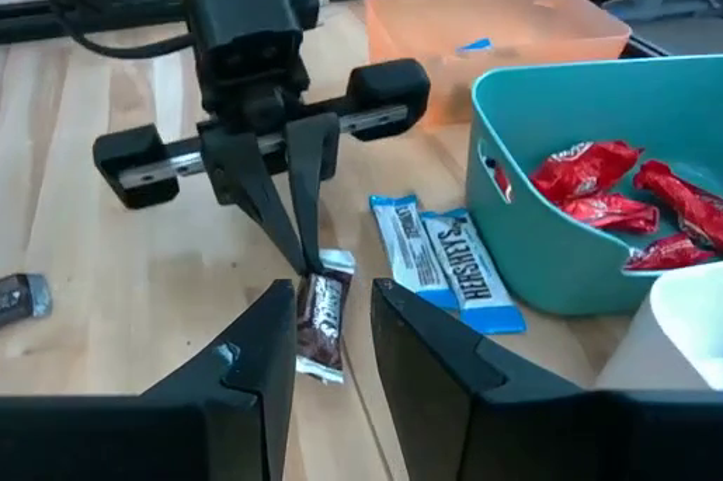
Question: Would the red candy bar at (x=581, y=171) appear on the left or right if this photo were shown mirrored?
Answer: Left

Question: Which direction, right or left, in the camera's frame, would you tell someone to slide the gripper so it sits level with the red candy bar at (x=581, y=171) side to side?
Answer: Right

